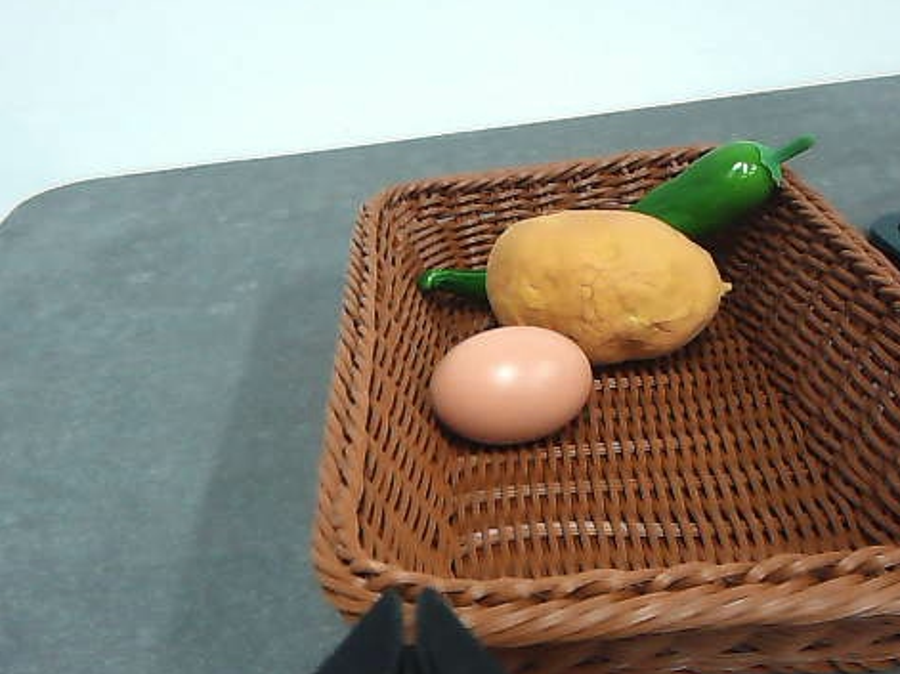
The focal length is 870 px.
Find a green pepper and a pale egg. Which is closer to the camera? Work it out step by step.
Green pepper: at (711, 186), depth ≈ 37.4 cm
Pale egg: at (511, 384), depth ≈ 30.7 cm
Depths: 30.7 < 37.4
Closer: pale egg
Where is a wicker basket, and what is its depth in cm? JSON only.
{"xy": [644, 589], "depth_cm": 19.5}
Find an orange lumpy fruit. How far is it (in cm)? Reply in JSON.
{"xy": [606, 283], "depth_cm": 33.0}
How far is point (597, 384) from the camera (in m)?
0.356
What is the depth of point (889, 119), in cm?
62.2
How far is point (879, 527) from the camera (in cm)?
26.9
